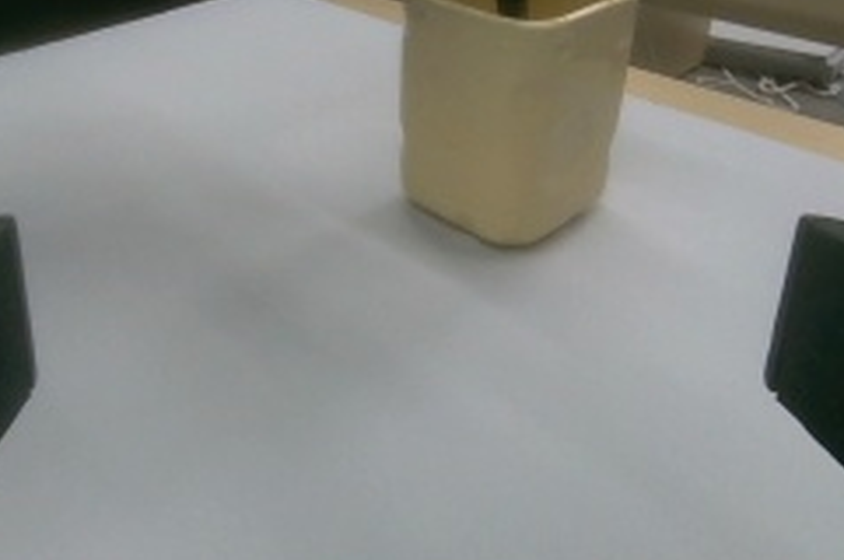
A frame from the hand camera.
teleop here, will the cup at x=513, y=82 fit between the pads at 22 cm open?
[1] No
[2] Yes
2

